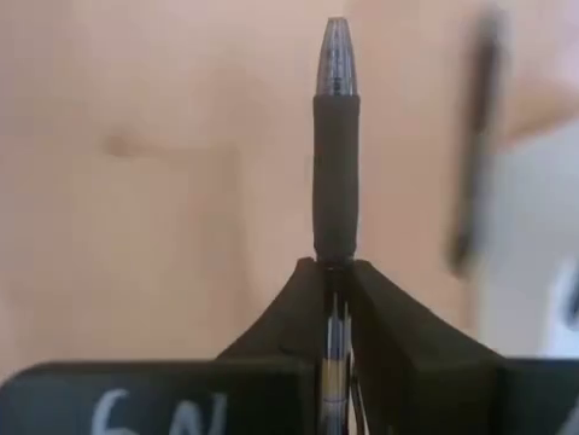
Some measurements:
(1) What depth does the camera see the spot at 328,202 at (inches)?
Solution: About 3.3 inches from the camera.
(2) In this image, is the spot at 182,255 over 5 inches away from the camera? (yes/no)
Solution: Yes.
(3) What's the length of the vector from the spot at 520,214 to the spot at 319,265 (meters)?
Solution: Approximately 0.185 meters.
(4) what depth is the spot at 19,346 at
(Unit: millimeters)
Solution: Depth: 157 millimeters.
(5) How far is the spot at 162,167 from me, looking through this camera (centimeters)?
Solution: I'd estimate 14.6 centimeters.
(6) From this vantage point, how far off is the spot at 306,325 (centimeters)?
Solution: About 6.7 centimeters.
